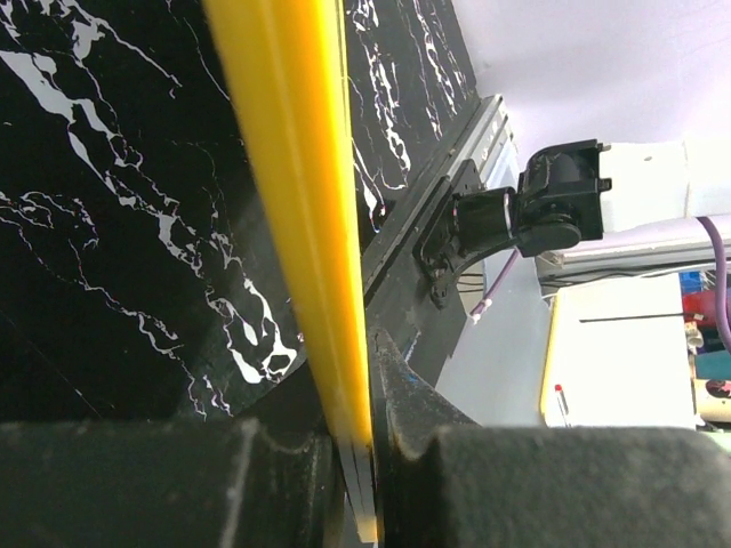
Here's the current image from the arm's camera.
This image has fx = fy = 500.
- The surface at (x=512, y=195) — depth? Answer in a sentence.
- The photo places the surface at (x=512, y=195) at a depth of 47.4 cm.
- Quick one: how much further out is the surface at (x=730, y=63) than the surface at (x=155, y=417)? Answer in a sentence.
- The depth of the surface at (x=730, y=63) exceeds that of the surface at (x=155, y=417) by 36.7 cm.
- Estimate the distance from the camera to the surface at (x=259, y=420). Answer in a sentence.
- The z-distance from the camera to the surface at (x=259, y=420) is 7.9 cm.
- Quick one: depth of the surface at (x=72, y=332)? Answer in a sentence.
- The estimated depth of the surface at (x=72, y=332) from the camera is 19.0 cm.
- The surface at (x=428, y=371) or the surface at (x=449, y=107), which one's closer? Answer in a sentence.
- Checking the surface at (x=449, y=107) against the surface at (x=428, y=371), the one with less depth is the surface at (x=428, y=371).
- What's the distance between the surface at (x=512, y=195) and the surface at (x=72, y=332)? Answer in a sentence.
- The vector from the surface at (x=512, y=195) to the surface at (x=72, y=332) has a length of 39.3 cm.
